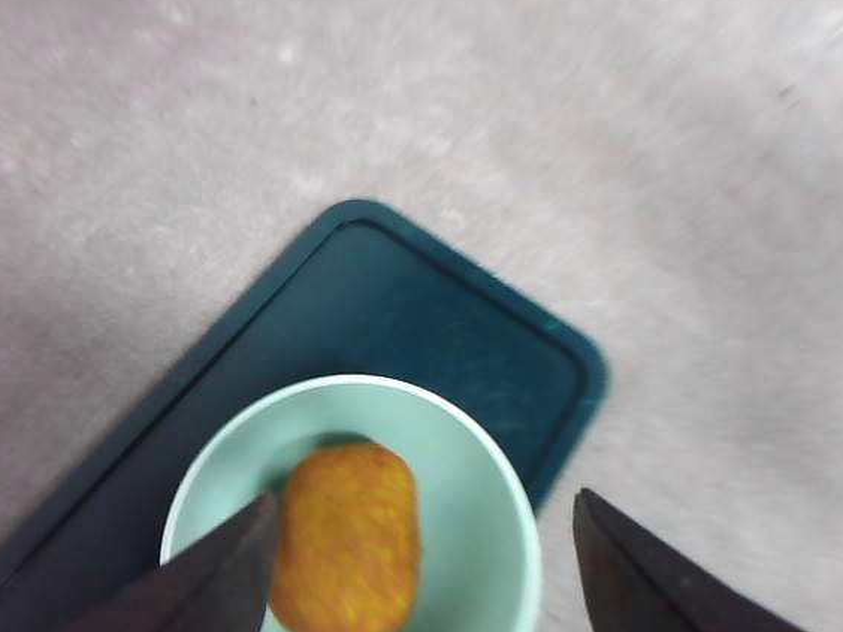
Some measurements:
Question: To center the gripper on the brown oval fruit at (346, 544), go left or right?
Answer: left

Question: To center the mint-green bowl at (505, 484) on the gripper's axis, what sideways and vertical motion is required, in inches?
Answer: right: 1.1 and down: 2.3

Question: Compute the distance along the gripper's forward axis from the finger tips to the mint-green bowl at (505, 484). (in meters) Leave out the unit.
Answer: 0.105

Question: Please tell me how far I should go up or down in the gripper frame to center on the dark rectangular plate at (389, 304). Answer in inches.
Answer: down: 0.9

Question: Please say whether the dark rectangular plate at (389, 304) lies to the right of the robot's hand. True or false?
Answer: False

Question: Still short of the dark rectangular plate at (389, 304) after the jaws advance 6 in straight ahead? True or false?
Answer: True

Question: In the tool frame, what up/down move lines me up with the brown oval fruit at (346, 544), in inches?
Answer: down: 2.8

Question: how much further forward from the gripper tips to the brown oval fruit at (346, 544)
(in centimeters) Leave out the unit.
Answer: 8.8

